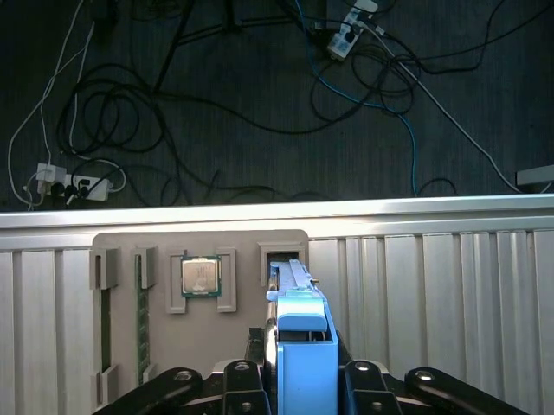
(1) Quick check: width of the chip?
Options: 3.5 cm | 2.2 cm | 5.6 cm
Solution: 3.5 cm
